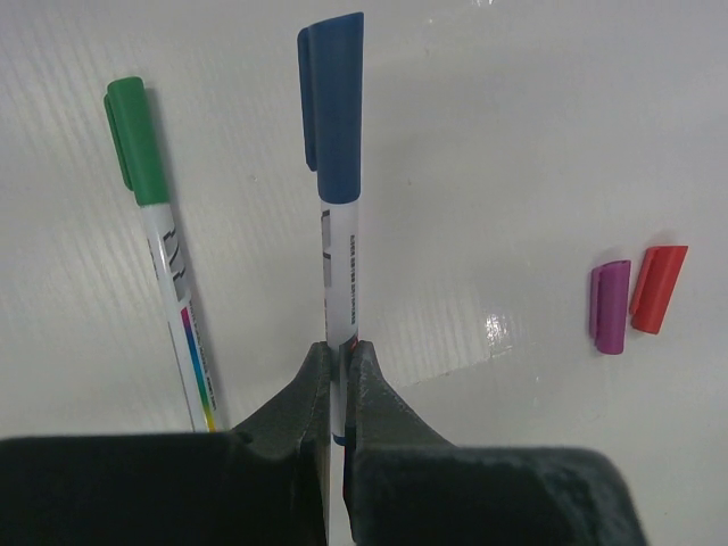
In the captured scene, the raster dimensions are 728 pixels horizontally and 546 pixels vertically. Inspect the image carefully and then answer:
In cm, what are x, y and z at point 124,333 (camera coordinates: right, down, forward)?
(-9.3, 2.1, 16.6)

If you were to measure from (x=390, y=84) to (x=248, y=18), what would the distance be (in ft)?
0.183

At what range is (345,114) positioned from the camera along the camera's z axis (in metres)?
0.097

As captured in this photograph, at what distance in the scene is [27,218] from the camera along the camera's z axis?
0.154 metres

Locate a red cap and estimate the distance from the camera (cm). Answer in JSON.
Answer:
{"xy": [658, 288], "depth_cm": 19.5}

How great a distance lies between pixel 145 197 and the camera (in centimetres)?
15.2

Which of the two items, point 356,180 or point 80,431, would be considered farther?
point 80,431

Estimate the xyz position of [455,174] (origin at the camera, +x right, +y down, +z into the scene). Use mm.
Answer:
(35, -41, 178)

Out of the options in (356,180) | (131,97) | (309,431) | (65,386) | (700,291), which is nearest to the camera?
(309,431)

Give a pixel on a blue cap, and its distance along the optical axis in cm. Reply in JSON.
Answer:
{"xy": [337, 108], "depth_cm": 9.6}

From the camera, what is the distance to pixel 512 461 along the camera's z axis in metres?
0.034

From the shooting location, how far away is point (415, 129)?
0.173m

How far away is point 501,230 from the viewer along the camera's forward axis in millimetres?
186

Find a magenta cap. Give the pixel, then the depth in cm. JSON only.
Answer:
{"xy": [609, 308], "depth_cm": 19.3}

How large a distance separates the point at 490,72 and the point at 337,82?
10.6cm

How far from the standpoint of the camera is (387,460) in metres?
0.034

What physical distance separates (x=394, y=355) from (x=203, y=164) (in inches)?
4.17

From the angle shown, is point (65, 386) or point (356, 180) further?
point (65, 386)

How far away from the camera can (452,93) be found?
17.3 centimetres

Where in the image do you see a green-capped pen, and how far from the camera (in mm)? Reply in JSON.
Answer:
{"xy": [160, 245], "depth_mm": 156}

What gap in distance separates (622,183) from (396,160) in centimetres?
10.2
